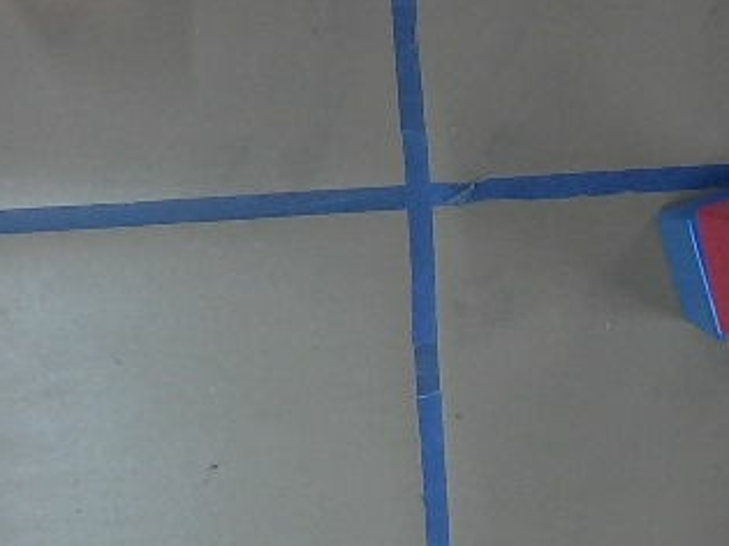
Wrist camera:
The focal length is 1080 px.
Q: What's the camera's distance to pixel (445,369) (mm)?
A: Around 448 mm.
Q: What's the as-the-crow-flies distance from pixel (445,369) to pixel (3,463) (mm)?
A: Around 190 mm.
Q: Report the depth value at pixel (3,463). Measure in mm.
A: Around 457 mm.
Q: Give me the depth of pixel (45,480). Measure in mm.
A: Around 458 mm.
